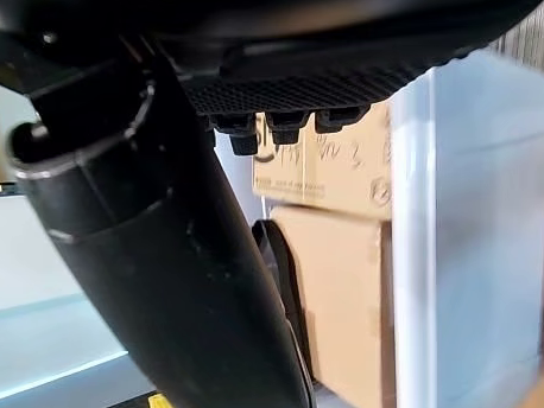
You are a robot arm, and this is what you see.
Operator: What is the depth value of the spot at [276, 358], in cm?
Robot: 8.3 cm.
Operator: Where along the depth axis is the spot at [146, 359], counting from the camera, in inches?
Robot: 2.8 in.
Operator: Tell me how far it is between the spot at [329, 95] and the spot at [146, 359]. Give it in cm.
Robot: 6.9 cm.
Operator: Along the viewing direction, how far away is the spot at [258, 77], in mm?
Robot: 69 mm.
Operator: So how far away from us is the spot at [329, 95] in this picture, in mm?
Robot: 82 mm.
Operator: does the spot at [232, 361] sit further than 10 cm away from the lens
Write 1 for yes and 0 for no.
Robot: 0
